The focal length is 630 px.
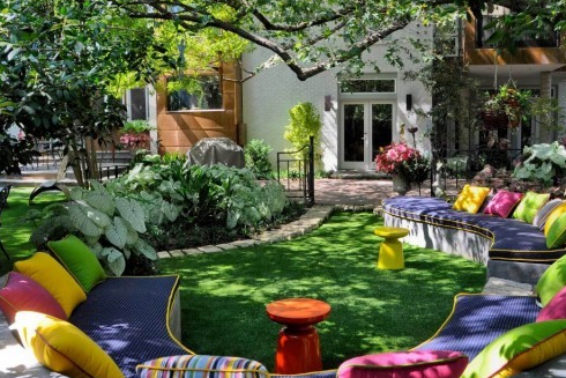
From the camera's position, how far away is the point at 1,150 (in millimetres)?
4807

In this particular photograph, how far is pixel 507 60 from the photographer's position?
16.5 metres

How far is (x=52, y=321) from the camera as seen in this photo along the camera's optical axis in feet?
9.82

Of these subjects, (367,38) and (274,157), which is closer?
(367,38)

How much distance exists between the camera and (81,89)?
542cm

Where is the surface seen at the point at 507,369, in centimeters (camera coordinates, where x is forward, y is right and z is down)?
(272, 98, 79)

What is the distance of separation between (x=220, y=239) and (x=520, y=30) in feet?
17.2

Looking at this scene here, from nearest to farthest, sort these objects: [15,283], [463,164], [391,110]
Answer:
[15,283] < [463,164] < [391,110]

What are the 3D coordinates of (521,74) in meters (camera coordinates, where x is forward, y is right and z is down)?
(19.13, 7.36, -3.53)

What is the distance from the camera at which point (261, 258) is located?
826 centimetres

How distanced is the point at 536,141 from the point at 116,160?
44.3ft

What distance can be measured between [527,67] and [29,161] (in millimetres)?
14934

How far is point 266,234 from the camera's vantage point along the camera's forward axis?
962 cm

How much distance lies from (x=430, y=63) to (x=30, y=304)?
1564cm

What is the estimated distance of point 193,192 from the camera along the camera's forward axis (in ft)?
31.8

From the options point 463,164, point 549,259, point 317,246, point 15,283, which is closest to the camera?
point 15,283

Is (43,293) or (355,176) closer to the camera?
(43,293)

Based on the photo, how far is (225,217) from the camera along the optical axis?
9771mm

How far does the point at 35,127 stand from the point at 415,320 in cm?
370

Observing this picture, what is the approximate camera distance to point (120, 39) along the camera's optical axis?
263 inches

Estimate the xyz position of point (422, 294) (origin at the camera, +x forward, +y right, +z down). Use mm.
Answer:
(6527, 1453, 1097)

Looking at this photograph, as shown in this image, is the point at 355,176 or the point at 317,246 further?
the point at 355,176

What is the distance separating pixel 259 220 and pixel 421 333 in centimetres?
493
